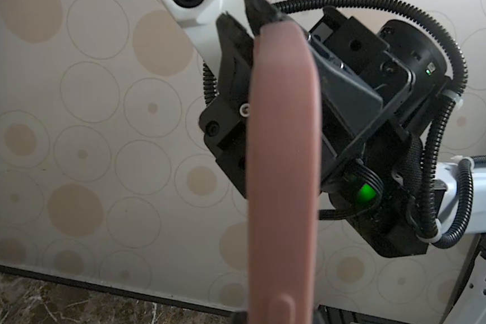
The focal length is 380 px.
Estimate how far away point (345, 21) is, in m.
0.205
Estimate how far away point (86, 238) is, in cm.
74.0
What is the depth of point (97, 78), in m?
0.665
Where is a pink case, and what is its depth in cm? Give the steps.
Location: (274, 115)
Edges: (248, 222), (316, 223)
Span in the image = sqrt((316 - 248)**2 + (223 - 222)**2) = 68 px
True span ~ 1.1 cm
Depth = focal length * true span / span in the image = 380 * 1.1 / 68 = 6.1 cm
